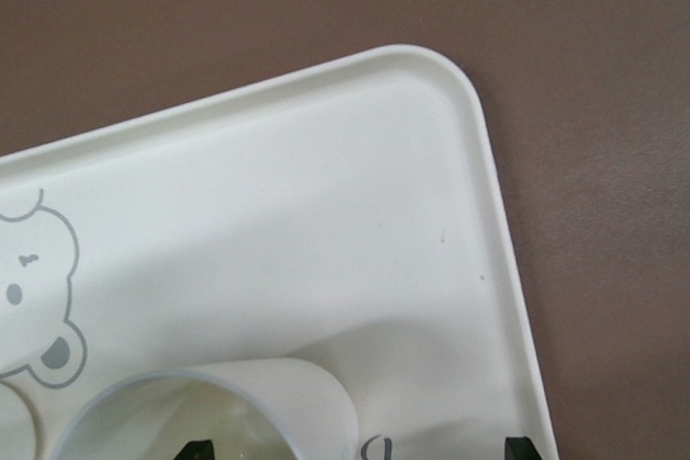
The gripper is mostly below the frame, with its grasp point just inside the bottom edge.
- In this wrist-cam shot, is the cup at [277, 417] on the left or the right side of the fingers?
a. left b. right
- a
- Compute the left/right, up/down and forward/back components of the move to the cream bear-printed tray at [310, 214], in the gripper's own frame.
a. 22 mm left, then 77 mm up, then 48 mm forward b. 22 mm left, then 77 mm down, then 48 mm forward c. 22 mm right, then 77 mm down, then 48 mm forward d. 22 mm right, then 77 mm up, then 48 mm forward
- a
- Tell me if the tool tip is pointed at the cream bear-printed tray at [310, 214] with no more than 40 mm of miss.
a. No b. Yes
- a
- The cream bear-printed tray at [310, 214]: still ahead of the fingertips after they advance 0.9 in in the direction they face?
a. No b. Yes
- b
